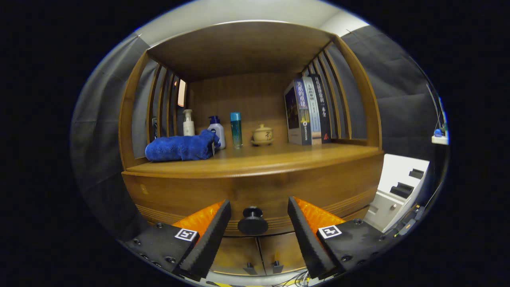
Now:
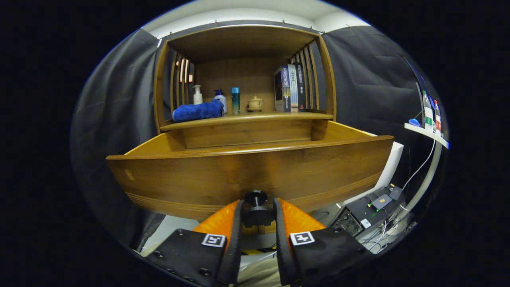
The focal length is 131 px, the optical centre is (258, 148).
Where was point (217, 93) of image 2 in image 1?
[212, 121]
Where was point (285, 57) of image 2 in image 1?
[294, 70]
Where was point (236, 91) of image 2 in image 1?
[237, 117]
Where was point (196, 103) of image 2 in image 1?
[185, 133]
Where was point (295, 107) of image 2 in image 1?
[318, 137]
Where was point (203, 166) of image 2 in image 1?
moved
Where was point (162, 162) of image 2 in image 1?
moved
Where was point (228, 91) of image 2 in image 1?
[227, 118]
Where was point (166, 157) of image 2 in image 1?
moved
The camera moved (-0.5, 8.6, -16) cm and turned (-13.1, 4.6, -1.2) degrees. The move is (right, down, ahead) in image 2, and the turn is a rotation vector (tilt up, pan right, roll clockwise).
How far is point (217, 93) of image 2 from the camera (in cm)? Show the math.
In image 1: (212, 121)
Lens distortion: too large to triangulate
Depth ≈ 56.8 cm
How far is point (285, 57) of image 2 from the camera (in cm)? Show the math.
In image 1: (294, 70)
Lens distortion: too large to triangulate
Depth ≈ 55.8 cm
